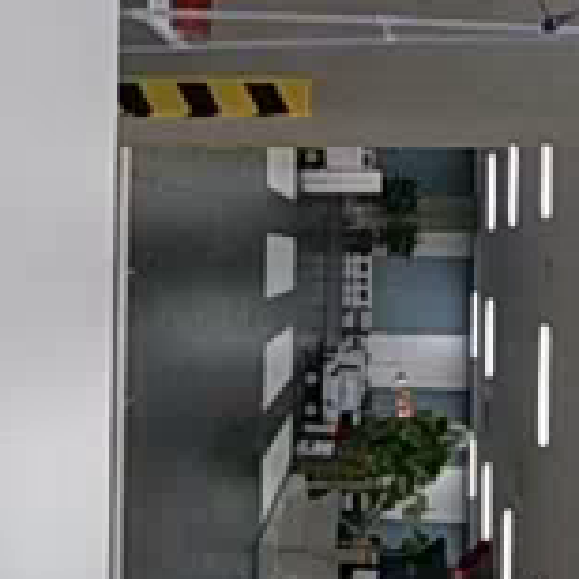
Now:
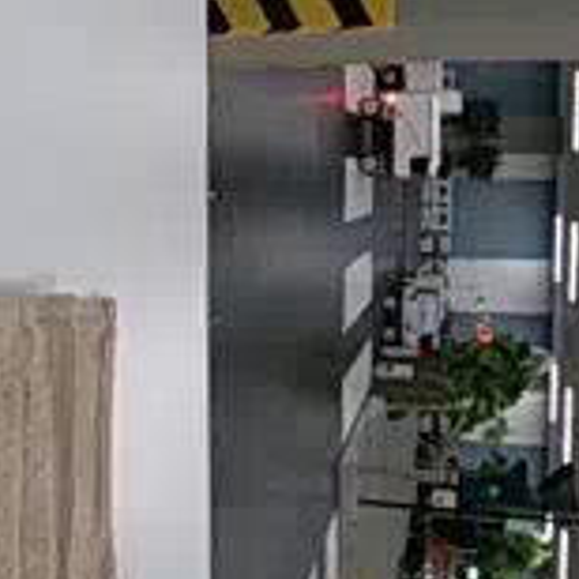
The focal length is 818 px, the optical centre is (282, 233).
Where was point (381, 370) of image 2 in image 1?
[302, 447]
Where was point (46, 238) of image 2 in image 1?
out of view
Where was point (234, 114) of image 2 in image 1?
[159, 190]
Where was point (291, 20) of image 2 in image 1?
[210, 106]
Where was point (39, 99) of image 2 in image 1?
out of view
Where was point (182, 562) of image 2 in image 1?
out of view
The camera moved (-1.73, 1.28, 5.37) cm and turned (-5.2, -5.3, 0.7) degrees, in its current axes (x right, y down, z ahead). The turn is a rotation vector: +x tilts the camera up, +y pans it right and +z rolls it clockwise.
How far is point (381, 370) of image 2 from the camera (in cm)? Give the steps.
Match in image 1: (302, 447)
Lens distortion: small
Without the rotation = (302, 447) rotated by (5.2, 5.3, -0.7) degrees = (379, 370)
Parallax in x = 379 - 381 = -2 px, too small to triangulate
Depth by eye ~ 925.2 cm
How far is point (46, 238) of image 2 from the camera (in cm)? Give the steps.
Match in image 1: out of view, so can't triangulate
Depth by eye ~ 37.2 cm
